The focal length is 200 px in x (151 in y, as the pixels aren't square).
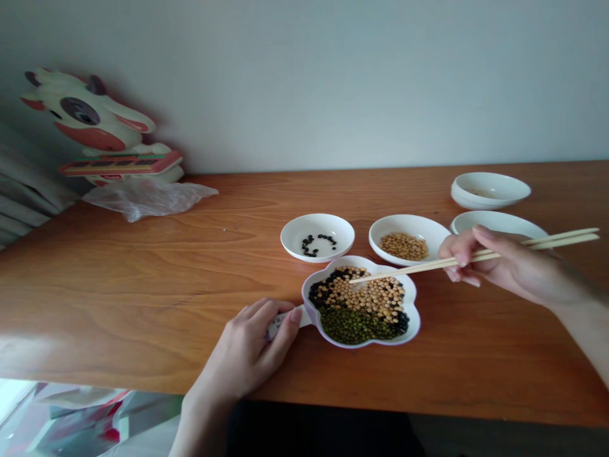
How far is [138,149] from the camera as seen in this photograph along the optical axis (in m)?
0.522

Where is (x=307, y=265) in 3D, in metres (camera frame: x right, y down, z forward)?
(0.006, 0.085, 0.337)

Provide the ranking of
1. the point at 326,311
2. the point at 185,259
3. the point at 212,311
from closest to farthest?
the point at 326,311 < the point at 212,311 < the point at 185,259

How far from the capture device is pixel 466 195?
1.234 ft

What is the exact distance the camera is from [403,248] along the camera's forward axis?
0.321 meters

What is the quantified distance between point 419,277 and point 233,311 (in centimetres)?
28.4

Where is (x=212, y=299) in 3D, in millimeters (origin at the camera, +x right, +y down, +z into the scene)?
(-139, 143, 299)

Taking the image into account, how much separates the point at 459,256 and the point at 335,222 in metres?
0.180

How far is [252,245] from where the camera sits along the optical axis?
0.376 meters

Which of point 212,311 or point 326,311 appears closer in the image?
point 326,311

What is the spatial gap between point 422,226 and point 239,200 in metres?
0.400

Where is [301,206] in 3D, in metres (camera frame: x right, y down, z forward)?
(-0.006, -0.066, 0.449)

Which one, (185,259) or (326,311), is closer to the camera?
(326,311)

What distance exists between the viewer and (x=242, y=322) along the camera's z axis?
0.217 metres

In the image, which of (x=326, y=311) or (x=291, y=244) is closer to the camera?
(x=326, y=311)

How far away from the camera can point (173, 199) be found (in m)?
0.471

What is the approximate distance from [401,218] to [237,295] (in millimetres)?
300

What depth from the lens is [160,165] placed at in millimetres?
482

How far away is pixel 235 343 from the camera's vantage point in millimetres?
201

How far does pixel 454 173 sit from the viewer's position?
1.689ft

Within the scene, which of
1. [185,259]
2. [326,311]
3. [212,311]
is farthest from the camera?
[185,259]

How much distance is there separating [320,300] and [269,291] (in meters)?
0.082

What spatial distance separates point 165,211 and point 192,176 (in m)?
0.199
